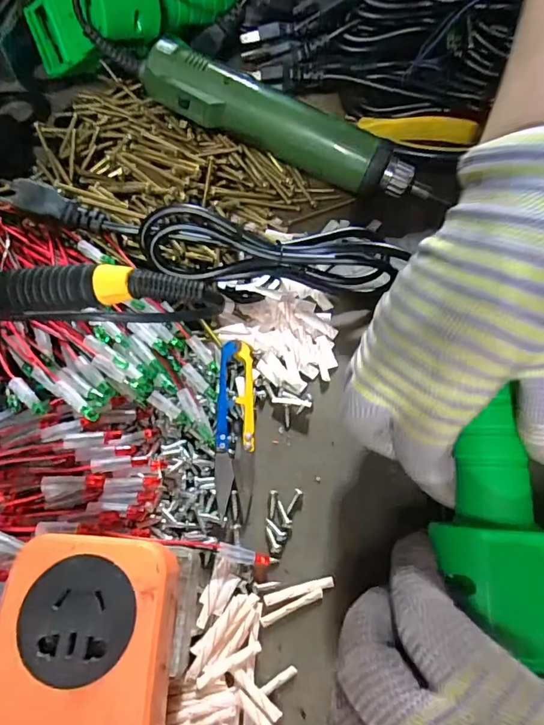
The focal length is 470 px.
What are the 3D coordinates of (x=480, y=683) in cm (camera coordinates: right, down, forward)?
(6.6, 10.1, 14.7)

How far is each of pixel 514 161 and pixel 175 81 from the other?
0.814 ft

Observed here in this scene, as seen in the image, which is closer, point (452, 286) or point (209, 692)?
point (452, 286)

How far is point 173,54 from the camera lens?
32.3cm

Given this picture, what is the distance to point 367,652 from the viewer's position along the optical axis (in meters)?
0.17

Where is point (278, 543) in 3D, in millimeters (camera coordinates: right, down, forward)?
(3, 93, 240)

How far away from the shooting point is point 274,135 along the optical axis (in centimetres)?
33.5

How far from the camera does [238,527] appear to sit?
24.4cm

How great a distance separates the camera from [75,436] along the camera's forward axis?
225 mm

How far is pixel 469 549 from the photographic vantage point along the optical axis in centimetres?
18.5

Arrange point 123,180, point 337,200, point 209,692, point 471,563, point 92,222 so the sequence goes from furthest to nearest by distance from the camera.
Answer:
point 337,200 → point 123,180 → point 92,222 → point 209,692 → point 471,563

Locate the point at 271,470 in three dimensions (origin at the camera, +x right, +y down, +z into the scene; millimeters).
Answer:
(0, 61, 263)

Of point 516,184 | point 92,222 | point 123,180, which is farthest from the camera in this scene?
point 123,180

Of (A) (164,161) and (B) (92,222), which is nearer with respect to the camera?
(B) (92,222)

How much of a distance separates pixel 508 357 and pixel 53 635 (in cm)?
18.8

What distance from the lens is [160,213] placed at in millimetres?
278

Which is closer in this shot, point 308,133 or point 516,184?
point 516,184

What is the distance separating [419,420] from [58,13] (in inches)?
15.17

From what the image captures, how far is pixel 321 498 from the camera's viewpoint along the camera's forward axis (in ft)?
0.84

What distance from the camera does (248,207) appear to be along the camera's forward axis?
332mm

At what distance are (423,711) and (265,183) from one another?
1.029 ft

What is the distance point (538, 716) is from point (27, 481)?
0.704 feet
